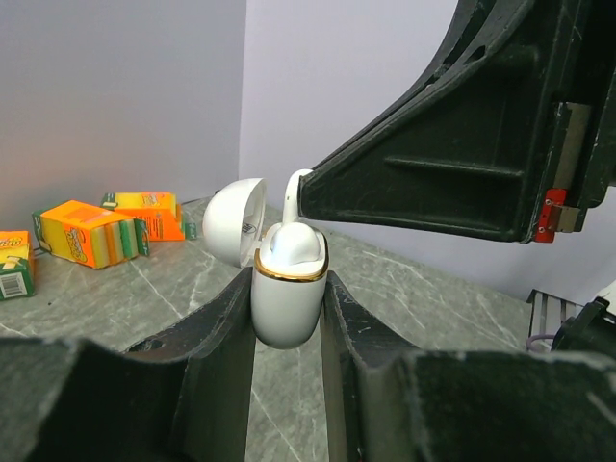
Which lies at the greater depth: the point at (x=560, y=181) or the point at (x=160, y=125)?
=> the point at (x=160, y=125)
what's the real distance the point at (x=160, y=125) to the point at (x=361, y=277)
[m]
=> 0.497 m
How far off is the point at (x=590, y=89) from whoever took this picture? [m]
=> 0.123 m
Along the viewing direction, how far away is the point at (x=59, y=266)? [m]
=> 0.590 m
The point at (x=184, y=72) — depth? [m]
=> 0.750 m
